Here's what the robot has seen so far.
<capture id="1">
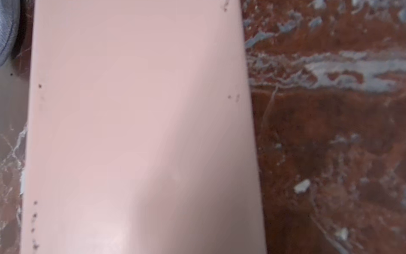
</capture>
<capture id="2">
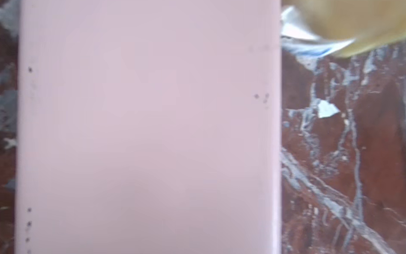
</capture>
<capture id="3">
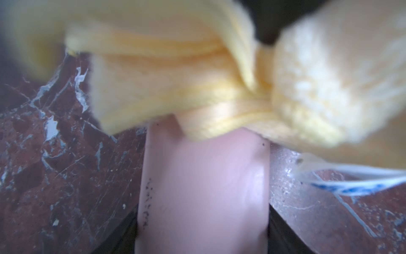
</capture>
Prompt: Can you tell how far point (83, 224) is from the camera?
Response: About 0.120 m.

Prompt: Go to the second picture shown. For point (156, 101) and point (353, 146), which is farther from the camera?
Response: Point (353, 146).

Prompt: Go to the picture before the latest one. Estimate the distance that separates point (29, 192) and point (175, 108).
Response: About 0.042 m.

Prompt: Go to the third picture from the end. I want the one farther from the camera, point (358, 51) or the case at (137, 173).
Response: Point (358, 51).

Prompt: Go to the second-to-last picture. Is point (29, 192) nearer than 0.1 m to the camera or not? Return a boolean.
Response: True

